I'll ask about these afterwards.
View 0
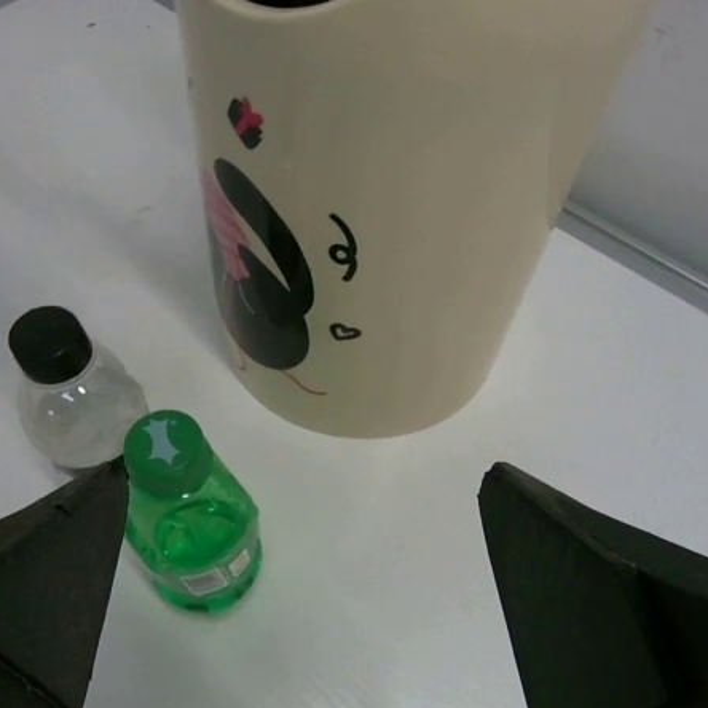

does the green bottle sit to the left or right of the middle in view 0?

left

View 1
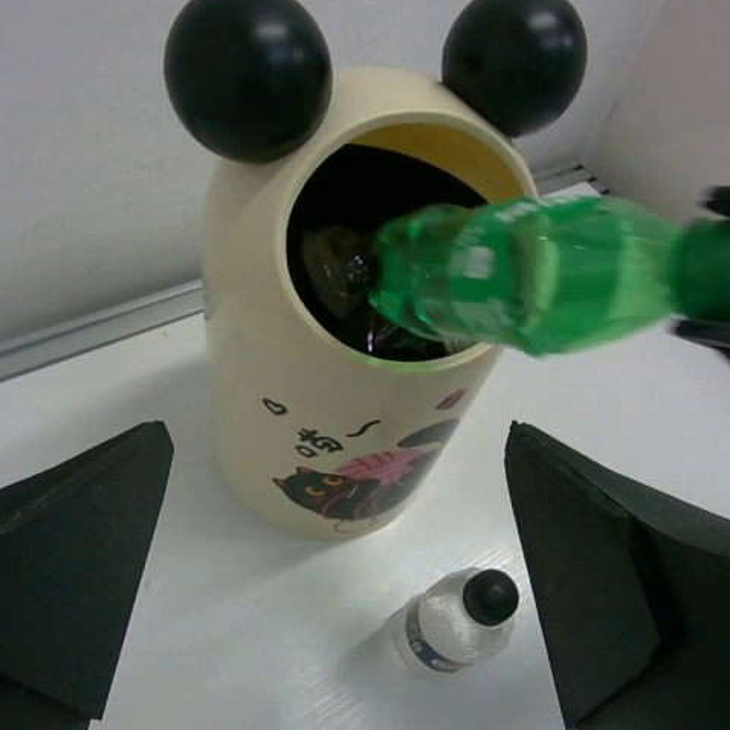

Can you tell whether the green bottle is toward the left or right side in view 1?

right

